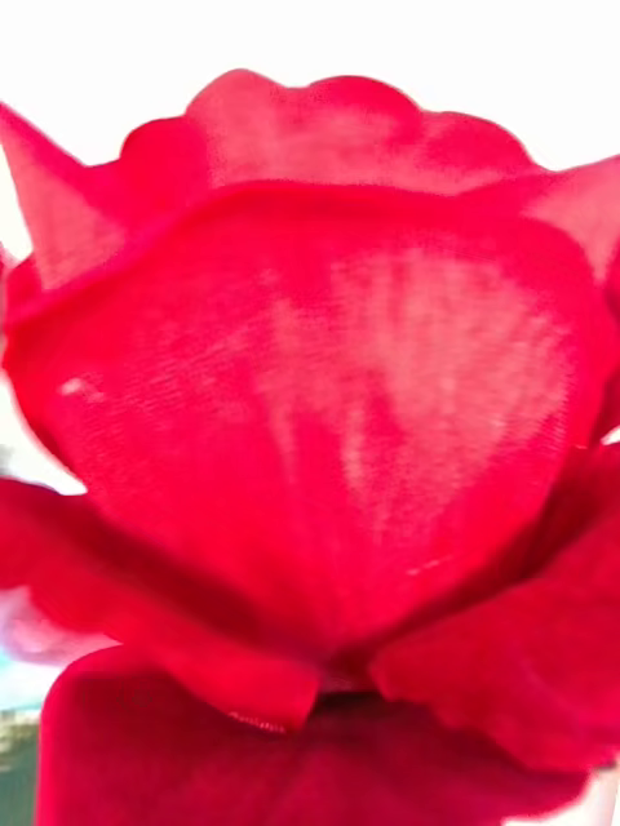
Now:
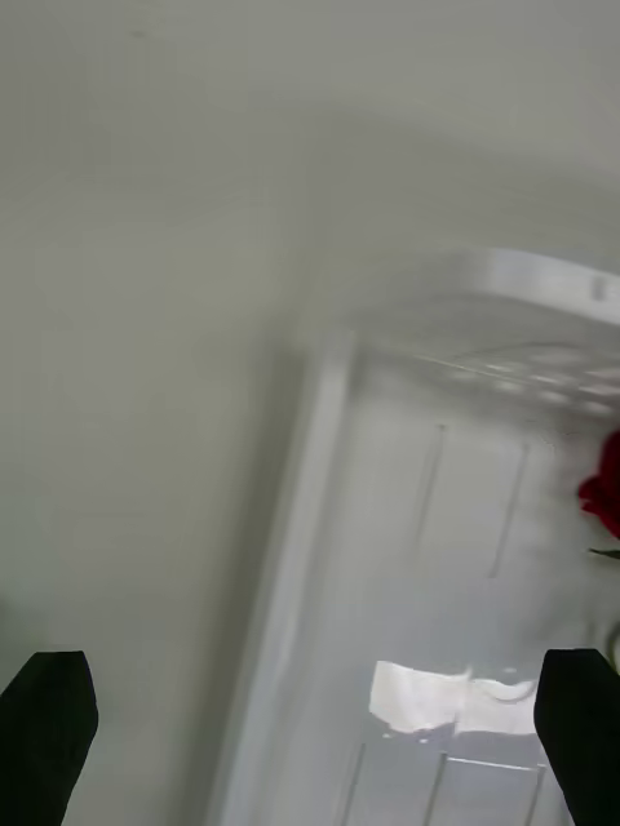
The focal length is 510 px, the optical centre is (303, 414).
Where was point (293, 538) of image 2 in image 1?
out of view
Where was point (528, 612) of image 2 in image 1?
out of view
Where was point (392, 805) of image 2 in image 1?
out of view
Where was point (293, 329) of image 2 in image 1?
out of view
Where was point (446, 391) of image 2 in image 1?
out of view
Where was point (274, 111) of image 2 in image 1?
out of view
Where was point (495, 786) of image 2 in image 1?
out of view
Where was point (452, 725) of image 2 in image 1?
out of view
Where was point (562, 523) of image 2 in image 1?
out of view
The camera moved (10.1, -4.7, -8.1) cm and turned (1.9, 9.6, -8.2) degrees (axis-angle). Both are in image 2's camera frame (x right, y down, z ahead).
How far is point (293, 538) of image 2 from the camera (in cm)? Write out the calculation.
Match in image 1: out of view, so can't triangulate
Estimated depth: about 26.6 cm
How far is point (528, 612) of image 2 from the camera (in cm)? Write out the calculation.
Match in image 1: out of view, so can't triangulate
Estimated depth: about 27.6 cm
